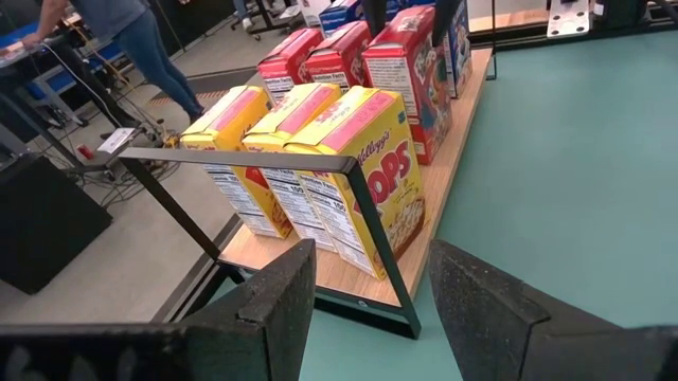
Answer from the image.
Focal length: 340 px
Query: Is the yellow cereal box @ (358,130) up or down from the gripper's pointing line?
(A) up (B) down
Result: (A)
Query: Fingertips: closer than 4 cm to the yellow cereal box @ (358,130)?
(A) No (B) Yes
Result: (A)
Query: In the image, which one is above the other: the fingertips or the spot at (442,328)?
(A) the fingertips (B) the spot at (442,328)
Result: (A)
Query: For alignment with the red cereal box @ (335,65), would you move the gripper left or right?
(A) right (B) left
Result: (B)
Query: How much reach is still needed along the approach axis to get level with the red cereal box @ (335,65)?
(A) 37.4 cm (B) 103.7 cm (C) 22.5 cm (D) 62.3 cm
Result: (C)
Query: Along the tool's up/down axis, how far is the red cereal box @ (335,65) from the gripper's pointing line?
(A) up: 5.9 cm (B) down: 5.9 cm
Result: (A)
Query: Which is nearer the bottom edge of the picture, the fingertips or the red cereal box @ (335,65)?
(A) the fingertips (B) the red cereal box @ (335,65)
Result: (A)
